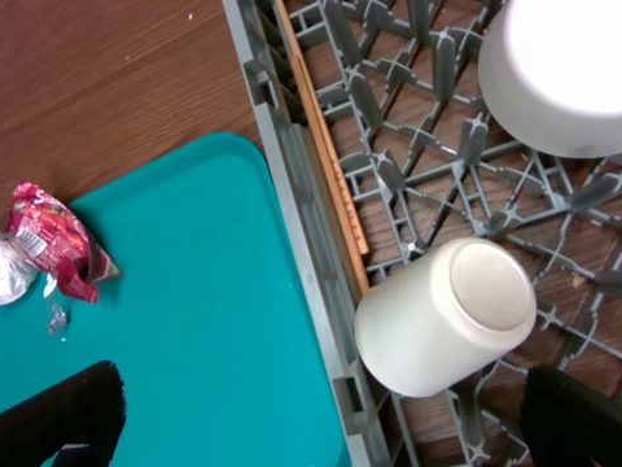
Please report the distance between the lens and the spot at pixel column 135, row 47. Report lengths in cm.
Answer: Roughly 41.2 cm.
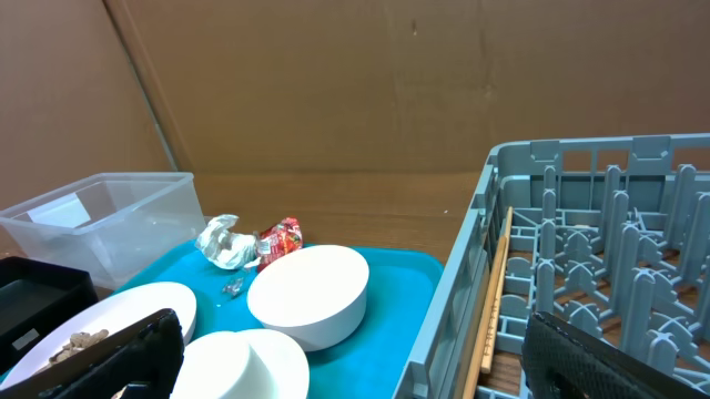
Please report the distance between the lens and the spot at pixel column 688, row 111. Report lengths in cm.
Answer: Roughly 45.3 cm.
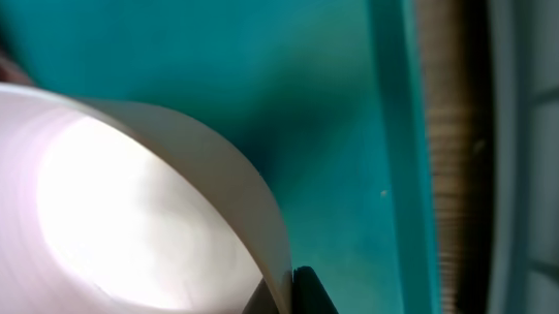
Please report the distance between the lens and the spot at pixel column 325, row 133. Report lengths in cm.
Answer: Roughly 15.4 cm.
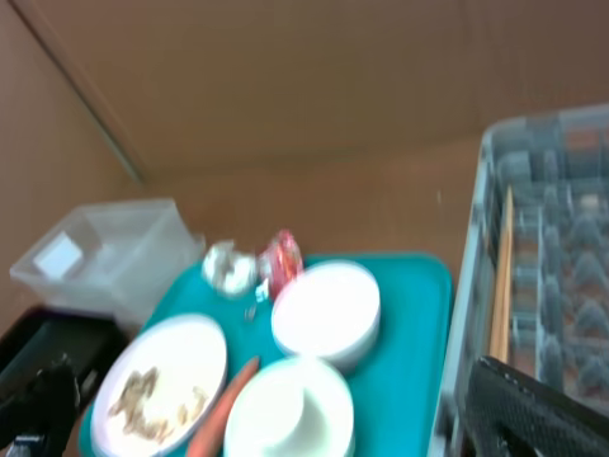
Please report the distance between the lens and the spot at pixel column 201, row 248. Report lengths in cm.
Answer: Roughly 70.8 cm.
